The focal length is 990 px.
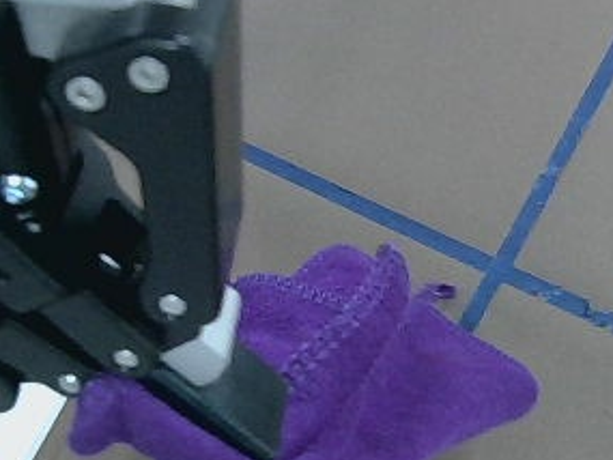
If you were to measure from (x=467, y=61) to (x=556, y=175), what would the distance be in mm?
86

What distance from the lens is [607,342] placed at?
491 mm

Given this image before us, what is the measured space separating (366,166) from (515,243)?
0.093m

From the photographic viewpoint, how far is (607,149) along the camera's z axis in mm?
530

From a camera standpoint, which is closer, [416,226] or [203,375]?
[203,375]

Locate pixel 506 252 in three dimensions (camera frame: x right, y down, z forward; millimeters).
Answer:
(104, 12, 520)

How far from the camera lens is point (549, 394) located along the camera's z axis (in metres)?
0.486

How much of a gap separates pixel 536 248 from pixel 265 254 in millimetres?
145

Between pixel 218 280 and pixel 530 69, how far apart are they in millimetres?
399

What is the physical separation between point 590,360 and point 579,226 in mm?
71

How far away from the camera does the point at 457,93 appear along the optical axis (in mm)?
562

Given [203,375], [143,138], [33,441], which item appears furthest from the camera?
[33,441]

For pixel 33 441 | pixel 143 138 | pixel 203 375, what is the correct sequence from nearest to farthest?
pixel 143 138 < pixel 203 375 < pixel 33 441

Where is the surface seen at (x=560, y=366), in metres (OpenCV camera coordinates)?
(0.125, 0.068, 0.491)

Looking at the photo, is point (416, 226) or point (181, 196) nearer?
point (181, 196)

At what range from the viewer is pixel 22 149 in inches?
7.08

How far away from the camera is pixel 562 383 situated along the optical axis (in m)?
0.488

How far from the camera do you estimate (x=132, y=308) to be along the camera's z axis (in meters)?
0.204

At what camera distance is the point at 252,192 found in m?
0.565

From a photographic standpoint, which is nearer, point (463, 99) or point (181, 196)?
point (181, 196)

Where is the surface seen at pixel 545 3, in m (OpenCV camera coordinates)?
(0.134, -0.127, 0.573)

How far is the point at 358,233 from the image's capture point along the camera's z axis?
0.541 meters

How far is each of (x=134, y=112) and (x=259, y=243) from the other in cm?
38.6
